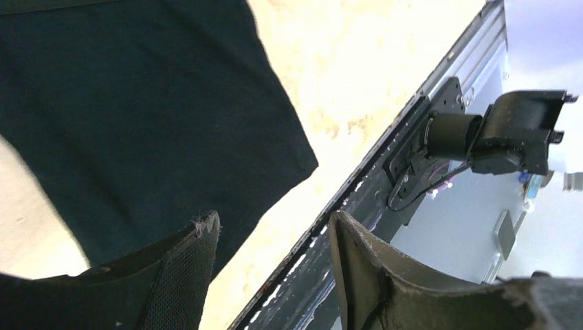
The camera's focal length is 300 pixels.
Question: Depth of pixel (232, 194) minus depth of pixel (145, 60) in metres? Leave out the unit.
Answer: 0.056

Question: Depth of pixel (507, 126) minus depth of pixel (225, 251) in metres? Leave out the unit.
Answer: 0.058

Question: Depth of pixel (220, 168) minus depth of pixel (113, 46) in metres? Leave out the unit.
Answer: 0.059

Question: If you stretched a string from pixel (232, 194) straight to pixel (507, 126), how long would it be in metres? Leave out the unit.
Answer: 0.296

Question: Can you tell if pixel (356, 71) is more than 0.7 metres away from the camera? Yes or no?
Answer: no

Question: how far is pixel (145, 60) from pixel (356, 71) in real life
Answer in metres. Leave out the unit.
Answer: 0.211

Question: I need the actual distance from pixel (225, 251) to pixel (113, 46), not the on-screen one. Answer in metres. Leave out the unit.
Answer: 0.174

